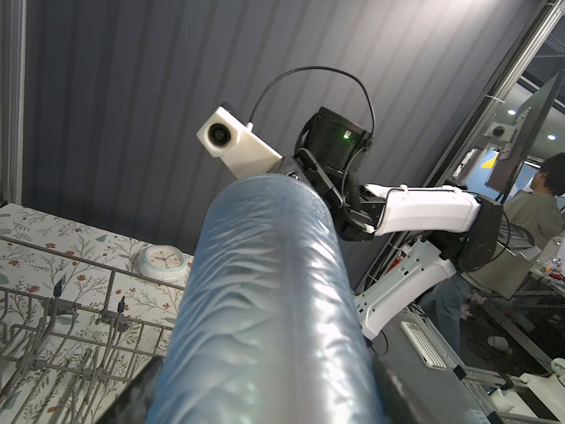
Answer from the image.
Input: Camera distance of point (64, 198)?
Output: 64.3 centimeters
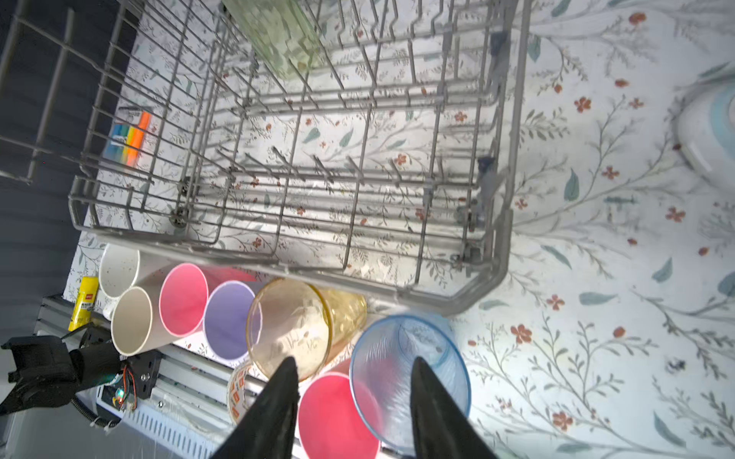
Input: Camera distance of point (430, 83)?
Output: 35.4 centimeters
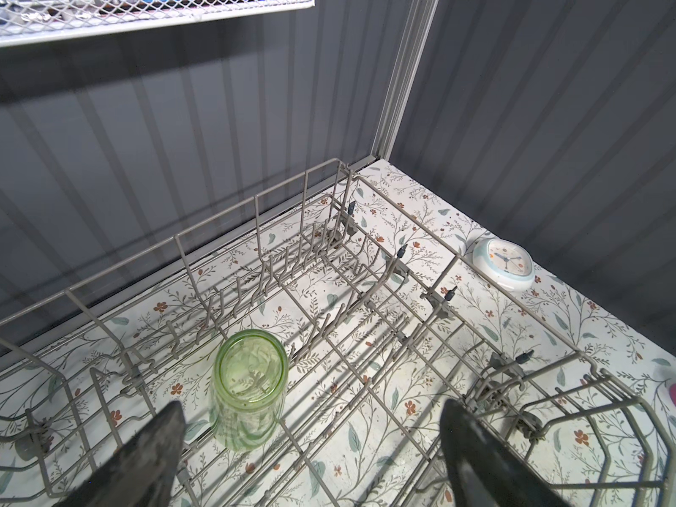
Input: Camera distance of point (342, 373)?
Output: 41.6 centimeters
